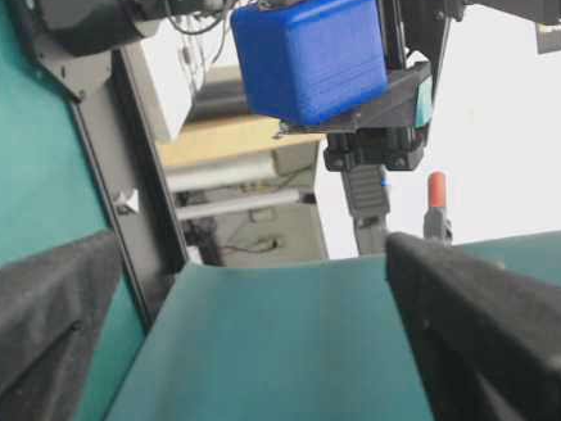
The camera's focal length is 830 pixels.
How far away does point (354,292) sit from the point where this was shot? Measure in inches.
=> I'd say 32.9 in.
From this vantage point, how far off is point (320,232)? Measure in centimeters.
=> That's 184.9 cm.
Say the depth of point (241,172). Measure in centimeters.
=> Roughly 188.1 cm from the viewpoint.
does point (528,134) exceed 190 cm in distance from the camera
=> Yes
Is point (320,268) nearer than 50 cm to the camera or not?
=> No
